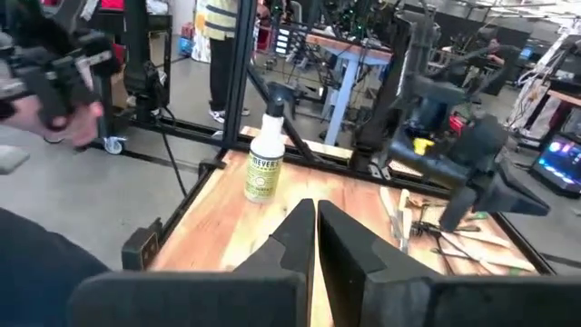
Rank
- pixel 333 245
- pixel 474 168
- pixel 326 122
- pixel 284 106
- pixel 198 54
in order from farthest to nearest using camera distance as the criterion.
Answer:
1. pixel 198 54
2. pixel 326 122
3. pixel 284 106
4. pixel 474 168
5. pixel 333 245

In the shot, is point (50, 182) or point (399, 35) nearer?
point (399, 35)

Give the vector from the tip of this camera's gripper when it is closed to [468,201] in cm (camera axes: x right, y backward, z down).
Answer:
(19.9, -23.4, 2.9)

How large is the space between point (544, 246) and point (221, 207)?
2463 millimetres

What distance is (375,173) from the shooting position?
0.81 meters

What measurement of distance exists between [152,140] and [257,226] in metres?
1.91

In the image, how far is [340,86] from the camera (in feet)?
7.86

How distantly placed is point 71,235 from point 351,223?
1.63 meters

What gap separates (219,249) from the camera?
1.598 feet

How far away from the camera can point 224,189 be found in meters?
0.64

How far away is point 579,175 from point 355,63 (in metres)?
2.56

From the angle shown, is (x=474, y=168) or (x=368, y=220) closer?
(x=474, y=168)

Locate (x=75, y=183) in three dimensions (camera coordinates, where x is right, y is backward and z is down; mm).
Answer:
(-1190, -1629, 124)

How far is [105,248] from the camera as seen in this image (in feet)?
4.27

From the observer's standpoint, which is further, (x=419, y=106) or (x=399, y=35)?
(x=399, y=35)

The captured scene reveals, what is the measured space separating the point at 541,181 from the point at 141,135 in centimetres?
395.7

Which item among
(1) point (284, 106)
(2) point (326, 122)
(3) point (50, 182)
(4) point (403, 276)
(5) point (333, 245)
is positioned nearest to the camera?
(4) point (403, 276)

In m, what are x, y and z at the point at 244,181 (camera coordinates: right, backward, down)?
(-0.103, -0.682, 0.047)

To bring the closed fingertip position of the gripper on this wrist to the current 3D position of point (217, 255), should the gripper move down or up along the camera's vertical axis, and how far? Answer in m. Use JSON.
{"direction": "down", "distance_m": 0.134}

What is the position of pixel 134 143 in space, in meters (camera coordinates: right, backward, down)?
(-1.100, -2.091, -0.119)

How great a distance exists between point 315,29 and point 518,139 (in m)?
3.29

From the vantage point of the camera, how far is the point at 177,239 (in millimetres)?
487

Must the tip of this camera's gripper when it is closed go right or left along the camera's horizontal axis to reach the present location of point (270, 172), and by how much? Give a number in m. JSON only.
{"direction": "left", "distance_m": 0.047}

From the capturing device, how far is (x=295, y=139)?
774 mm

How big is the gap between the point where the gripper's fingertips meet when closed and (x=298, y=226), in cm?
3.0

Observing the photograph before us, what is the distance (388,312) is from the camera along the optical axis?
49 millimetres

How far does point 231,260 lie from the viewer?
0.47m
